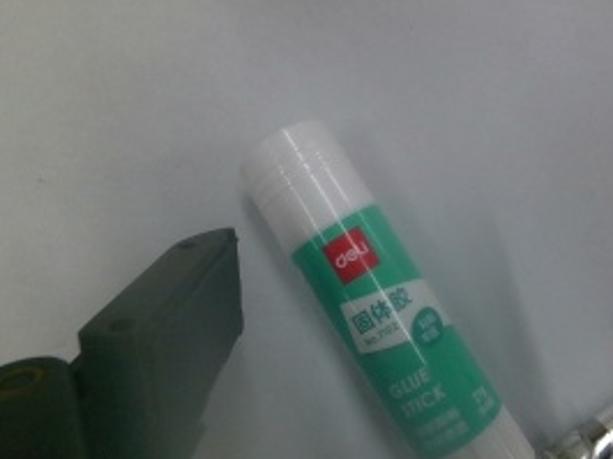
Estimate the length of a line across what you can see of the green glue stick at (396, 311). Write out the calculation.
Real size ≈ 2.3 cm
Edge pixels: (347, 343), (430, 290)
Size in the image = √((430 - 347)² + (343 - 290)²) = 98 px
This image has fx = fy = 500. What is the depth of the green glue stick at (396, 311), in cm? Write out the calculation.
Distance = focal length · real size / size in the image = 500 · 2.3 / 98 = 11.7 cm
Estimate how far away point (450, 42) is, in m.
0.151
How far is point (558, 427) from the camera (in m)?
0.135
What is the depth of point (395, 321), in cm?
11.2
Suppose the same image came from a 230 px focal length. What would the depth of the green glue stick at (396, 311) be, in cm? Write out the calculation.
Distance = focal length · real size / size in the image = 230 · 2.3 / 98 = 5.4 cm
